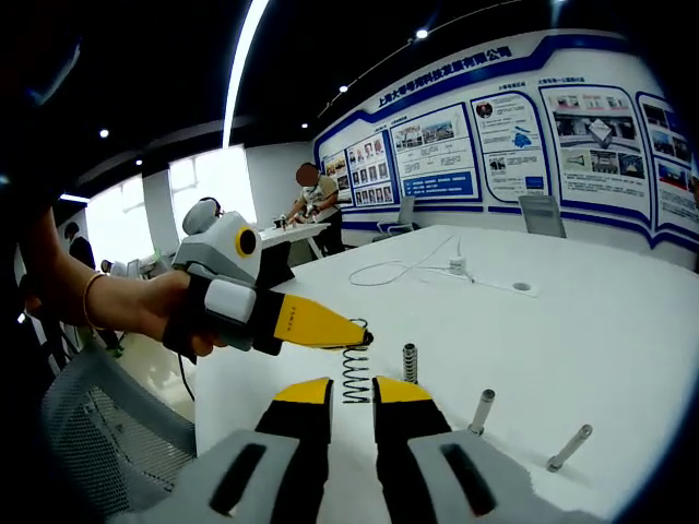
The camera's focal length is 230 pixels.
Need to know the nearer one: the surface at (228, 239) or the surface at (400, 205).
The surface at (228, 239)
Need to know the nearer one: the surface at (489, 99) or the surface at (320, 158).
The surface at (489, 99)
Need to know the nearer one: the surface at (375, 204) or the surface at (530, 391).
The surface at (530, 391)
The surface at (544, 288) — depth?
Approximately 0.4 m
How far off is the surface at (375, 204) from the surface at (489, 99)?
Approximately 2.3 m
